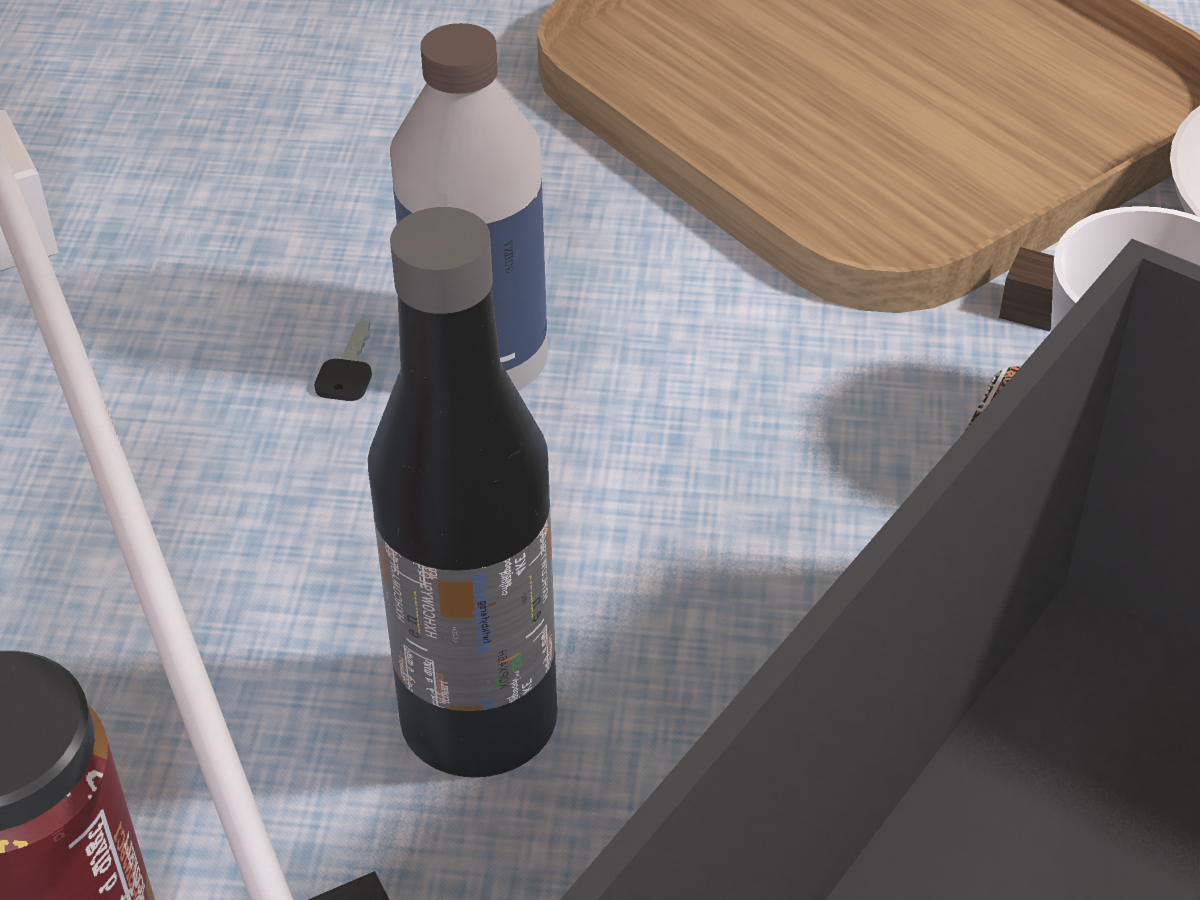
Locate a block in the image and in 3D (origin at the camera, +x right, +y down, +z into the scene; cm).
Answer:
(1029, 290), at (19.4, -7.2, 90.7)

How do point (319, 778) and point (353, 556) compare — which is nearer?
point (319, 778)

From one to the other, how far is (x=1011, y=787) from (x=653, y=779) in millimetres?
131

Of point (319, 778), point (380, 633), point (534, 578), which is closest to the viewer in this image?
point (534, 578)

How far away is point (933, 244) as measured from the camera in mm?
958

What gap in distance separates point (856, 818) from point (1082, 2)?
57.7 centimetres

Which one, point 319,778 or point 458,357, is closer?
point 458,357

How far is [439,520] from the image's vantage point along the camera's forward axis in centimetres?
64.7

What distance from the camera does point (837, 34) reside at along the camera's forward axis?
108.5 cm

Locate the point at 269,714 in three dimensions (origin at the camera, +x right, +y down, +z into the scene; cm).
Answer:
(-12.6, 10.1, 76.6)

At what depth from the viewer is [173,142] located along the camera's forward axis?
3.363 feet

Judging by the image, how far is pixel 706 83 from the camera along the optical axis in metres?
1.05

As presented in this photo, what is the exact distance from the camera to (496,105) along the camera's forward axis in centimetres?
80.5

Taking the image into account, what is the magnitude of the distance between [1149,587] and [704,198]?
0.31 meters

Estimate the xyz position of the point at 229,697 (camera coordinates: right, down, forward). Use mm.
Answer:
(-142, 95, 771)

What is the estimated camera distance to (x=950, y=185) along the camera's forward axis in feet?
3.25

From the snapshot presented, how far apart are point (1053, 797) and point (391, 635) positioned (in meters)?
0.25

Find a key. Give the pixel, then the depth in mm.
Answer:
(346, 370), 898 mm

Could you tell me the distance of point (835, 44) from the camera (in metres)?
1.08
